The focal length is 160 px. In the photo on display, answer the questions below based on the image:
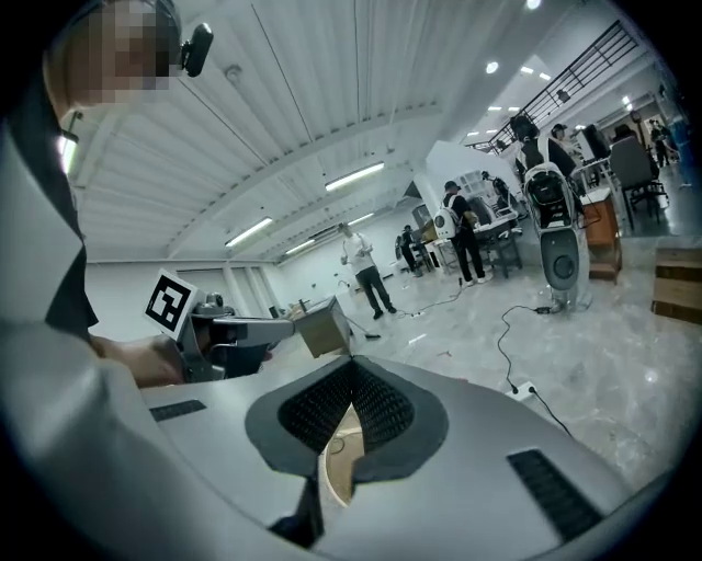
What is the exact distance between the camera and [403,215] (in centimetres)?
489.3

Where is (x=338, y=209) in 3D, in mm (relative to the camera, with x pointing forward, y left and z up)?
(4755, 376, 1906)

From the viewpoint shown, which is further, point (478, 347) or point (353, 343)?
point (353, 343)

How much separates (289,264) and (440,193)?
474.7 centimetres

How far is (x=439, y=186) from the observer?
3.503m

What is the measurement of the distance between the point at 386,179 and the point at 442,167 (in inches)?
62.07

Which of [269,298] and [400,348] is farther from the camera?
[269,298]

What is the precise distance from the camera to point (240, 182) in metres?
2.104

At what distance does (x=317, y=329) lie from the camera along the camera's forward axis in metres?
1.984

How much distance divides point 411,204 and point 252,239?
15.953ft

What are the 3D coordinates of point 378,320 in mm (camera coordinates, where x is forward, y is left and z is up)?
(2895, -503, -846)

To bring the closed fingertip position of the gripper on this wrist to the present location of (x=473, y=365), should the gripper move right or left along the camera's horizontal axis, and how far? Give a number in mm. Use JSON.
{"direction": "right", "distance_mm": 949}

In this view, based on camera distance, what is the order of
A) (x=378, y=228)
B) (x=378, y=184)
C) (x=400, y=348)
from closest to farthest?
1. (x=400, y=348)
2. (x=378, y=184)
3. (x=378, y=228)

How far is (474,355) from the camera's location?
1.094 metres

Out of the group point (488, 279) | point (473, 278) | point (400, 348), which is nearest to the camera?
point (400, 348)

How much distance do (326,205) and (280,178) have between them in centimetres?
164.2

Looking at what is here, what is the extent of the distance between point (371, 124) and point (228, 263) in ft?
16.676

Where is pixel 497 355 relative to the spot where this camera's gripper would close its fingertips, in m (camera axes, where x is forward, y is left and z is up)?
(0.842, -1.128, -0.577)

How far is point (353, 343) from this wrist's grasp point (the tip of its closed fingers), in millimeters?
2504

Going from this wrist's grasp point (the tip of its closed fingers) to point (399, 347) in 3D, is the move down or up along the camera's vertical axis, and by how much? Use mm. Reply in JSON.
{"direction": "down", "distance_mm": 799}

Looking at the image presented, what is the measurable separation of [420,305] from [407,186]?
3.863 metres

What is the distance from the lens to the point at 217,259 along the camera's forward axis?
383.7 centimetres

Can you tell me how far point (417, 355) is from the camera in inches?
58.28

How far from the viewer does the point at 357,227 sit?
16.361ft

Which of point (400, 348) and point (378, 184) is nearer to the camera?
point (400, 348)

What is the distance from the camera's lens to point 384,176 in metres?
3.956

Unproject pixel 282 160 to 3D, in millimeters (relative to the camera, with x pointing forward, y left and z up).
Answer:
(2048, 1000, 1654)
